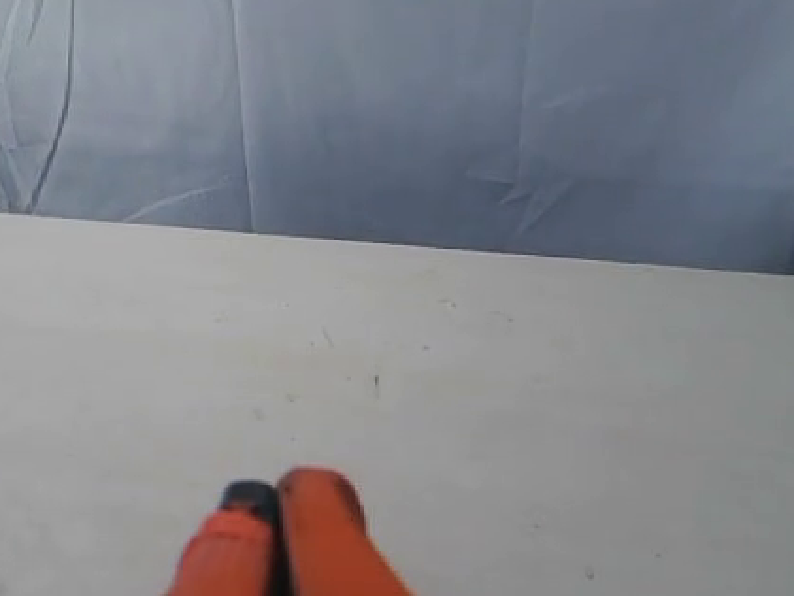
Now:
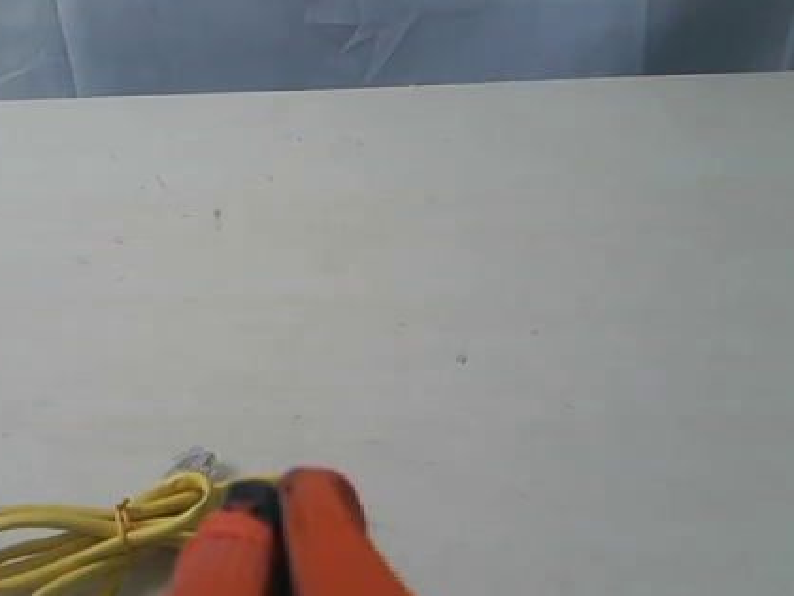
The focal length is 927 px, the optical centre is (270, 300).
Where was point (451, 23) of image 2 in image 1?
[606, 193]
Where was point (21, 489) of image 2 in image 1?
out of view
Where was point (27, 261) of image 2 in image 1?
[213, 408]
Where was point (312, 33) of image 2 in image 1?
[472, 186]
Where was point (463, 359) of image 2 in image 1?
[591, 572]
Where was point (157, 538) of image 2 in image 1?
out of view
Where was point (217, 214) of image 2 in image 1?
[378, 381]
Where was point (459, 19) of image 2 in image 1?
[613, 191]
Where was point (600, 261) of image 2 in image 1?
[727, 485]
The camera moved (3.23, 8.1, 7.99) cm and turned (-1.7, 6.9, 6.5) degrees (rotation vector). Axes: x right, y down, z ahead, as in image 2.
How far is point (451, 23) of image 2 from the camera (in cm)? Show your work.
In image 1: (606, 193)
Lens distortion: small
With the camera's turn undone = (606, 193) rotated by (1.7, -6.9, -6.5) degrees = (471, 139)
Disparity in y = 139 - 23 = 116 px
Pixels from centre = 139 - 300 = -161 px
Depth = (focal length × move down - pixels from centre × move ahead) / disparity = (927 × 8.1 - (-161) × 7.99) / 116 = (7508.7 - (-1286.39)) / 116 = 8795.09 / 116 = 75.8 cm
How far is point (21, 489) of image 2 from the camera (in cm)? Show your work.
In image 1: out of view, so can't triangulate
Depth ≈ 36.2 cm
